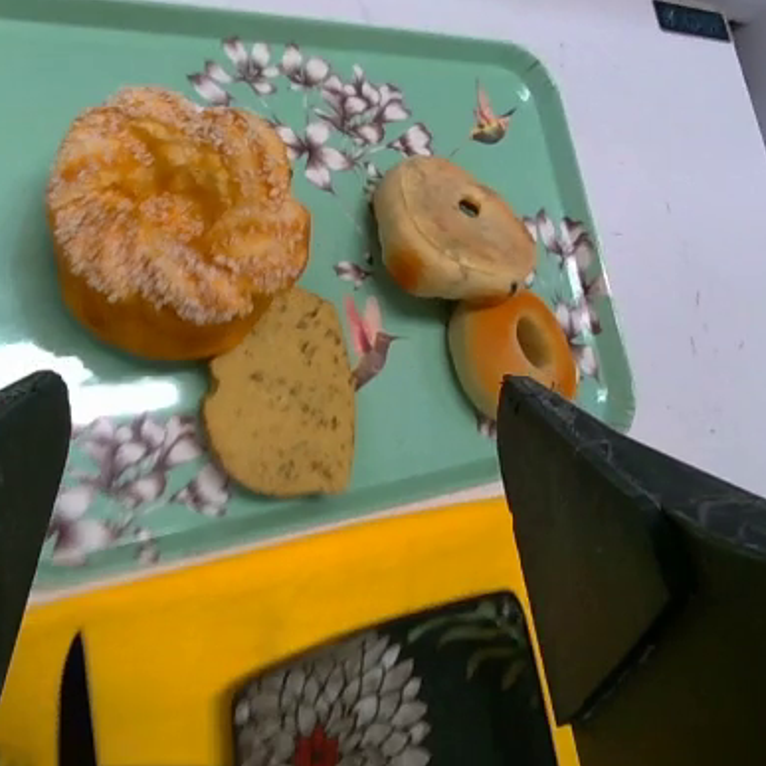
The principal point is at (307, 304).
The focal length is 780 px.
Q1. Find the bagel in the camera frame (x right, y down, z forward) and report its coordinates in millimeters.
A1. 84, -44, 454

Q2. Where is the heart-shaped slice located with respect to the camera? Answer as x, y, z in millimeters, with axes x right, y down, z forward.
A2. -15, 49, 417

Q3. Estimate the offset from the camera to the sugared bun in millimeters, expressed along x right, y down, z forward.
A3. -60, -34, 351

